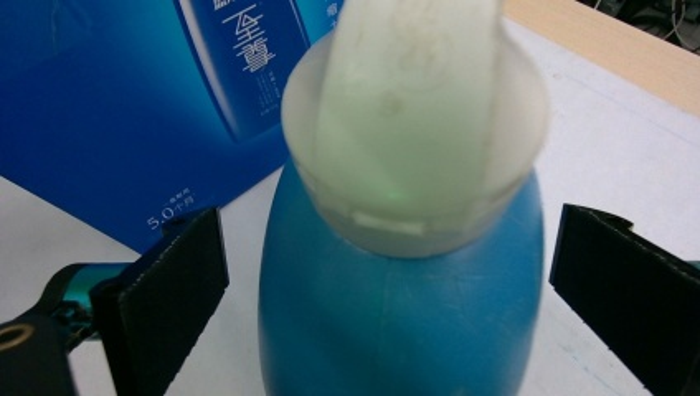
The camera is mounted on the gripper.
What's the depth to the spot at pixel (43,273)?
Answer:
Close to 24.5 cm.
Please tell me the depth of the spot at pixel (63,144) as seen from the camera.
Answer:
Approximately 15.5 cm.
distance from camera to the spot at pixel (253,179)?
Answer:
25.5 cm, roughly.
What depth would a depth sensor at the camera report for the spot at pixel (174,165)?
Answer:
Close to 20.1 cm.
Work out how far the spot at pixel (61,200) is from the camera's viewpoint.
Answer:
17.2 cm from the camera.
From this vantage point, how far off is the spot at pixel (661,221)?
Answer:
It's roughly 22.3 cm from the lens.
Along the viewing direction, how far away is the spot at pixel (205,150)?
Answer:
It's 20.9 cm away.
